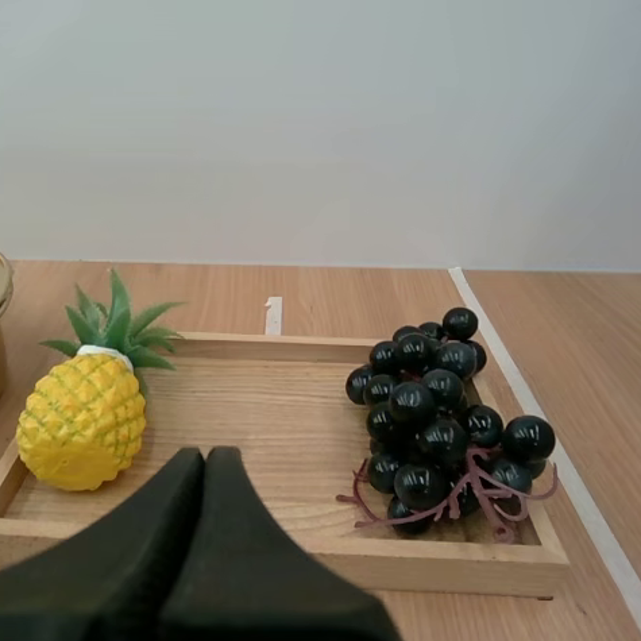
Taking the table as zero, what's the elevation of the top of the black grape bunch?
6.6 cm
